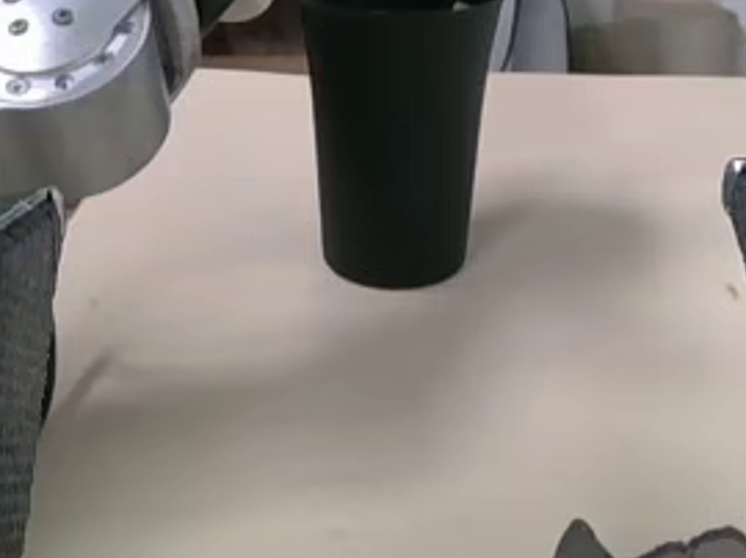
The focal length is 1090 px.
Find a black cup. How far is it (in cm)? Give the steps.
Position in the image: (415, 238)
Endpoints: (315, 133), (478, 126)
Span in pixels = √((478 − 315)² + (133 − 126)²) = 163 px
Real span ≈ 6.2 cm
Distance from the camera = focal length × real span ÷ span in pixels = 1090 × 6.2 ÷ 163 = 41.5 cm
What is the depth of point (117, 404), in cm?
35.7
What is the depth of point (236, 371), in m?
0.38
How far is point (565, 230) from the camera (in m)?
0.48
